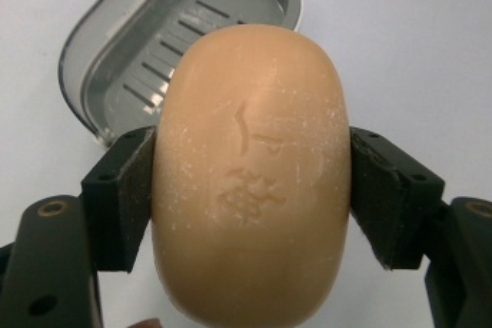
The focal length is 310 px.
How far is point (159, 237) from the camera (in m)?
0.08
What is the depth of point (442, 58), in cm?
20.2
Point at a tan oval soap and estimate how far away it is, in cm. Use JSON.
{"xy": [252, 161], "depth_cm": 7.6}
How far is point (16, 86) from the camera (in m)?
0.20
